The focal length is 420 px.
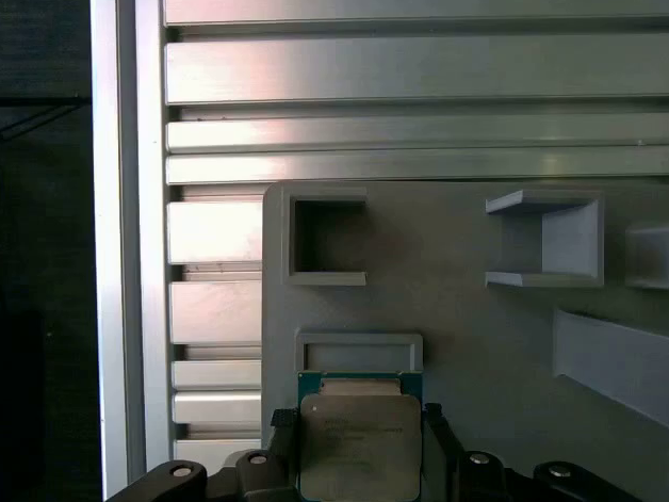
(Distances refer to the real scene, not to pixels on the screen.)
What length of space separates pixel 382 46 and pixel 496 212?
10.0cm

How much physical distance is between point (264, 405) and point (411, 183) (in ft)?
0.42

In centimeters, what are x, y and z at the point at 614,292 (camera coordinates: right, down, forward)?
(13.6, 2.0, 20.4)

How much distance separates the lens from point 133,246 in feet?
0.70

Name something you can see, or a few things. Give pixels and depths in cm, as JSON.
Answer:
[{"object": "shallow grey cpu holder", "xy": [359, 352], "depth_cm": 19.3}]

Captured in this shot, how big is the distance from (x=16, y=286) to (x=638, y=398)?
129.5cm

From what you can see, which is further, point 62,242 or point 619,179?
point 62,242

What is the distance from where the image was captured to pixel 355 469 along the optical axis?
145mm

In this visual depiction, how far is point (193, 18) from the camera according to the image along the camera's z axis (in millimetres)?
211

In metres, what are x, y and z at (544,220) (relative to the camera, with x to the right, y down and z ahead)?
(0.100, -0.015, 0.201)

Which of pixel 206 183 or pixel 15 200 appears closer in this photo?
pixel 206 183

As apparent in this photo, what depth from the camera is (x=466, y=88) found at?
211 millimetres

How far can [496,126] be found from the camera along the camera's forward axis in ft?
0.69

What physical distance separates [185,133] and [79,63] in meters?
1.15

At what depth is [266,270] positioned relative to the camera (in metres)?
0.20

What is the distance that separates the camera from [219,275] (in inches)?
8.42

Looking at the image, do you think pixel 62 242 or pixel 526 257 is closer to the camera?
pixel 526 257

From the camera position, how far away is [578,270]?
0.17m
